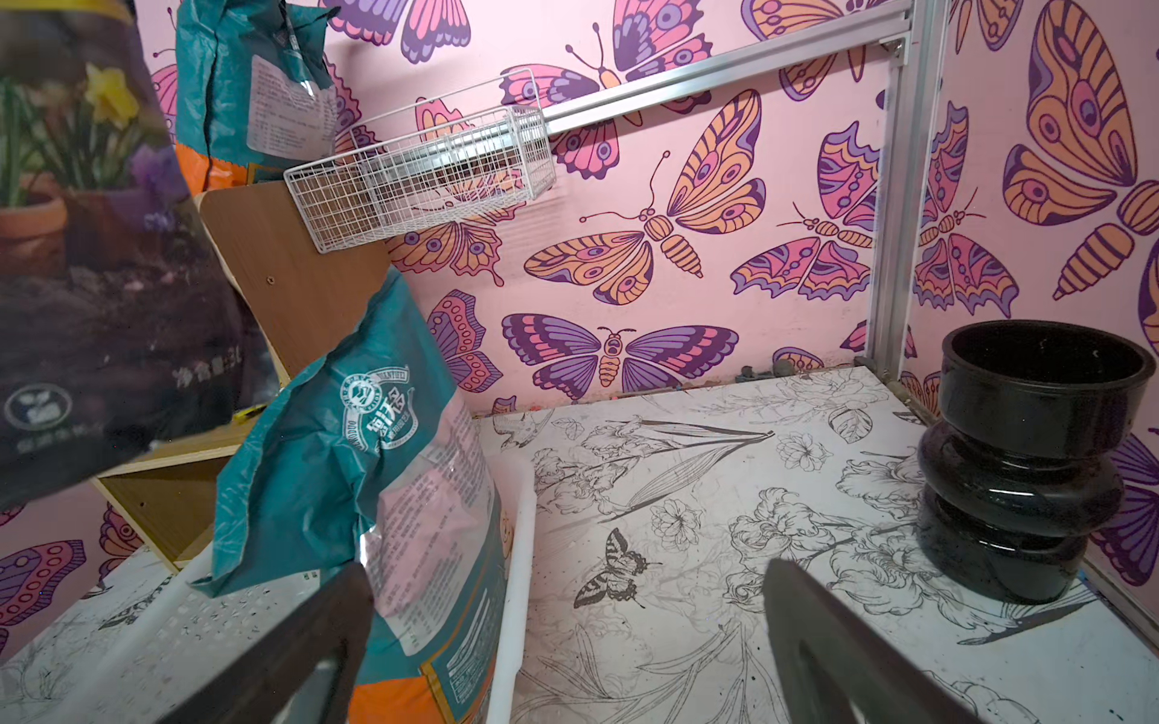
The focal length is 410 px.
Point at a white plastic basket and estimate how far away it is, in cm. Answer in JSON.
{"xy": [460, 169], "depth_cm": 58.0}
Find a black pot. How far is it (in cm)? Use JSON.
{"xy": [1040, 396], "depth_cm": 24.5}
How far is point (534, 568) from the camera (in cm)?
43.4
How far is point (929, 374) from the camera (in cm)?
54.1
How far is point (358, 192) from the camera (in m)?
0.547
